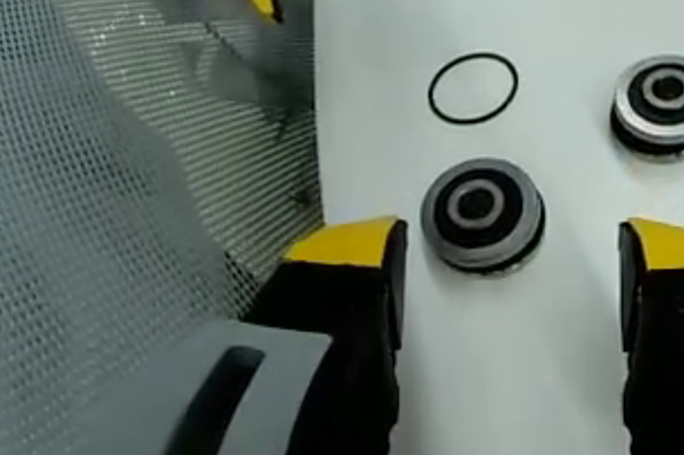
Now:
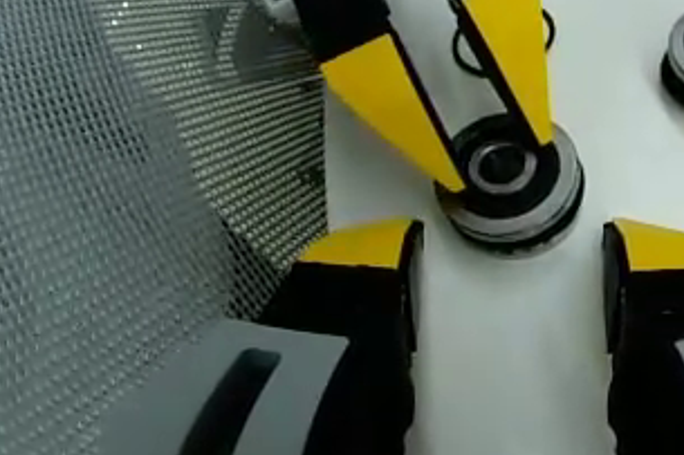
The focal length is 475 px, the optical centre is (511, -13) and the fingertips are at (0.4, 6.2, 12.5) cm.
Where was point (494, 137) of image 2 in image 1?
[469, 178]
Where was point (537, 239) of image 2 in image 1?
[509, 262]
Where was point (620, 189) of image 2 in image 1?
[576, 221]
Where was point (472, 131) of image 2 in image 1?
[449, 174]
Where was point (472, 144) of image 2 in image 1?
[450, 185]
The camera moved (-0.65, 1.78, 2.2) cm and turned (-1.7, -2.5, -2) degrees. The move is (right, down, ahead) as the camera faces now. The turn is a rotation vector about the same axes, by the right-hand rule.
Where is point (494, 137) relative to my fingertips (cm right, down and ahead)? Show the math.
Match in image 1: (469, 178)
Lens distortion: too large to triangulate
Depth ≈ 13.4 cm
Right of the camera ≈ -0.5 cm
Down from the camera ≈ 4.4 cm
From the fingertips = (right, down, depth) - fingertips = (-0.5, 4.4, 13.4) - (0.4, 6.2, 12.5) = (-0.9, -1.8, 0.9) cm
Between the fingers? maybe
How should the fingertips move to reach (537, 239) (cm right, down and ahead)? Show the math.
Match in image 1: (509, 262)
Lens distortion: too large to triangulate
Depth ≈ 11.6 cm
Right of the camera ≈ 0.7 cm
Down from the camera ≈ 6.9 cm
From the fingertips = (right, down, depth) - fingertips = (0.7, 6.9, 11.6) - (0.4, 6.2, 12.5) = (0.3, 0.7, -0.9) cm
Between the fingers? yes
